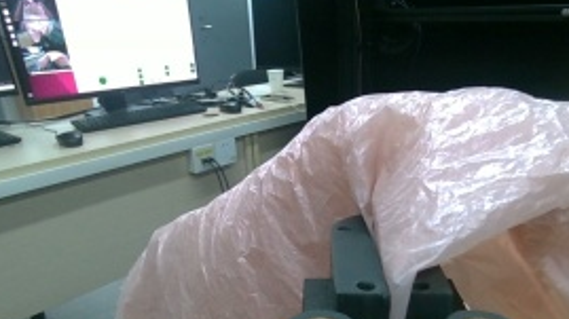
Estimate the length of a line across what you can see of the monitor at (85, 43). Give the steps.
Physical size ≈ 60.2 cm
Opposite edges: (8, 42), (194, 46)
Apparent size = sqrt((194 - 8)^2 + (46 - 42)^2) = 186 px
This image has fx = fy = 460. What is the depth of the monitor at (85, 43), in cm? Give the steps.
Distance = focal length * physical size / apparent size = 460 * 60.2 / 186 = 148.9 cm
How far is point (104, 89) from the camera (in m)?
1.567
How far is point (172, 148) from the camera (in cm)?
139.9
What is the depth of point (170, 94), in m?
1.788
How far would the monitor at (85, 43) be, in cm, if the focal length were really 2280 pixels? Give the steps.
Distance = focal length * physical size / apparent size = 2280 * 60.2 / 186 = 737.9 cm
